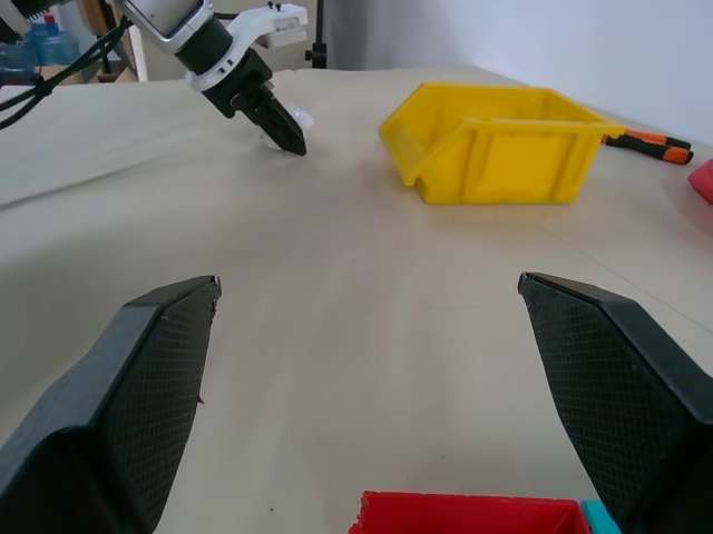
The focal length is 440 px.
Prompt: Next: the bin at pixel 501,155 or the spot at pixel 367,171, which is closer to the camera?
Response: The bin at pixel 501,155 sits closer.

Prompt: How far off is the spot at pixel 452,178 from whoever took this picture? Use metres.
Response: Its depth is about 0.372 metres.

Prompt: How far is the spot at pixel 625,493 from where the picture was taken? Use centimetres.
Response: Around 6.7 centimetres.

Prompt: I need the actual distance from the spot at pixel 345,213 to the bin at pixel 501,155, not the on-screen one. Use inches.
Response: I'd say 5.4 inches.

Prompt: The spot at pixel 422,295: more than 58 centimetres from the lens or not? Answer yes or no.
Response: no

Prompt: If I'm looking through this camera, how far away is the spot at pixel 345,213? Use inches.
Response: The camera is 14.3 inches from the spot at pixel 345,213.

